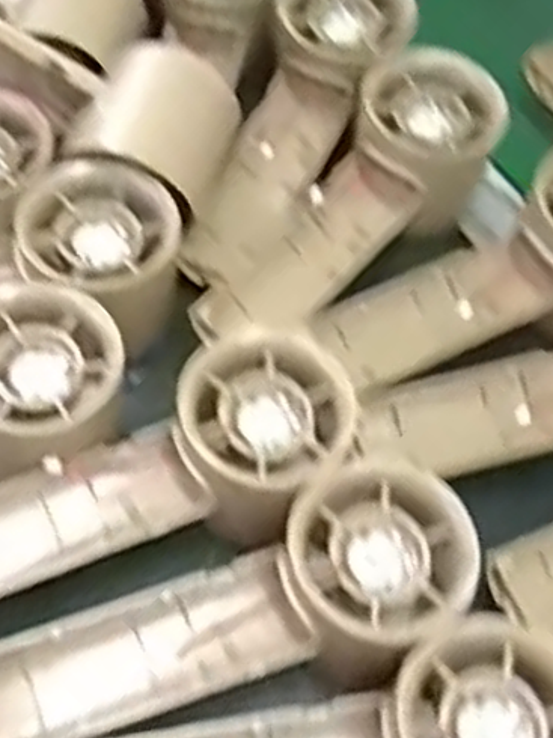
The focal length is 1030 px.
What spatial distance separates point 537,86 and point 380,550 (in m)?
0.26

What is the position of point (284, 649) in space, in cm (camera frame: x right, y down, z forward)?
(0.2, 8.5, 31.4)

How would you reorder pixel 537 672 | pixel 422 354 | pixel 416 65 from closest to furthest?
pixel 537 672
pixel 422 354
pixel 416 65

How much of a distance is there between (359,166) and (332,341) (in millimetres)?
83

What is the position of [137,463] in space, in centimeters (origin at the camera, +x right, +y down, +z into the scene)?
(-4.7, 3.2, 34.4)

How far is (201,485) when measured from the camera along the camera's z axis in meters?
0.34

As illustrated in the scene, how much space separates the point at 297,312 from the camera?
38.7 centimetres

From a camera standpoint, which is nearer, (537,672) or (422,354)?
(537,672)

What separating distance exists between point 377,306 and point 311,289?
2.6 cm

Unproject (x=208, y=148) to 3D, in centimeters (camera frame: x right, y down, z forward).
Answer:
(-2.7, -8.8, 40.8)

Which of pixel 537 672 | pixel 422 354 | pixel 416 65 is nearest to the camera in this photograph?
pixel 537 672

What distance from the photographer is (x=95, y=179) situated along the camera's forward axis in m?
0.37

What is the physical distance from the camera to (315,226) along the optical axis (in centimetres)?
40.6

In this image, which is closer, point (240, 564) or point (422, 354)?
point (240, 564)

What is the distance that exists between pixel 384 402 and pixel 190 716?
127 millimetres

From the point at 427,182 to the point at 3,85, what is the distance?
6.65 inches

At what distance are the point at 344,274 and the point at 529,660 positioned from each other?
16.1cm

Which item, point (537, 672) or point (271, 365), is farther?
point (271, 365)

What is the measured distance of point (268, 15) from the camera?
1.442 feet

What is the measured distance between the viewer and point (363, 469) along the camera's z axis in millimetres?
324

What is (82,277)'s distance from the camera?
1.182 ft

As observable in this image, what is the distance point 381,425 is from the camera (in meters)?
0.36

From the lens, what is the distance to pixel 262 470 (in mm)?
324
